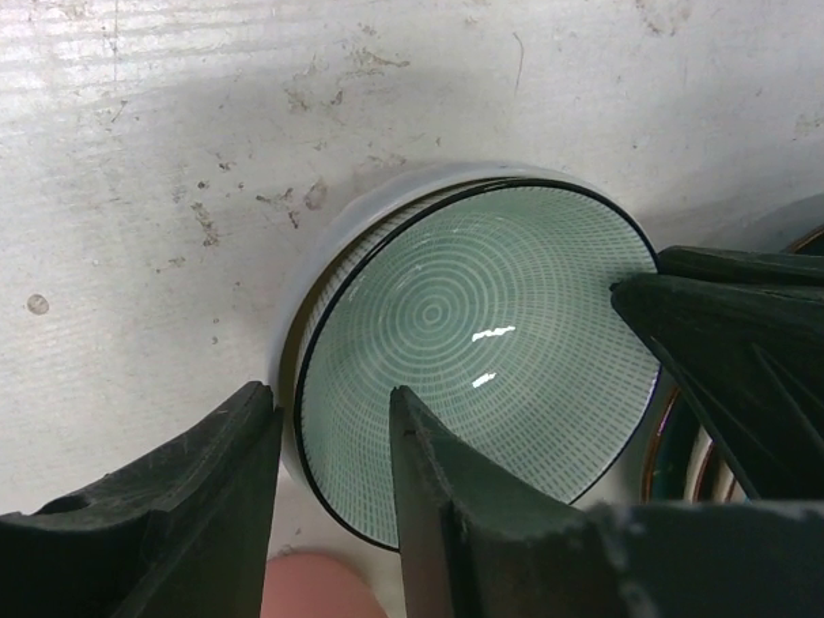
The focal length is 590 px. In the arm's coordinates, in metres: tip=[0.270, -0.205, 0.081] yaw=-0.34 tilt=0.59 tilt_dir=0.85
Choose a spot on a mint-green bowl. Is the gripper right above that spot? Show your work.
Mint-green bowl: pixel (462, 313)
Going straight down, the gripper lands at: (316, 365)
Offset right in the picture ≈ 0.050 m
Offset up in the picture ≈ 0.007 m
Picture right, in the arm's axes = (cos(yaw), sin(yaw)) = (cos(-0.34), sin(-0.34)) = (0.943, -0.333)
Picture up, in the arm's axes = (-sin(yaw), cos(yaw)) = (0.333, 0.943)
Move = offset right · picture right + offset up · picture up = 0.050 · (0.943, -0.333) + 0.007 · (0.333, 0.943) = (0.049, -0.010) m
New position = tip + move = (0.270, -0.205) + (0.049, -0.010) = (0.319, -0.215) m
Length of the move = √(0.049² + (-0.010)²) = 0.050 m
Lined up (within 0.02 m)? 0.050 ≥ 0.02, so no
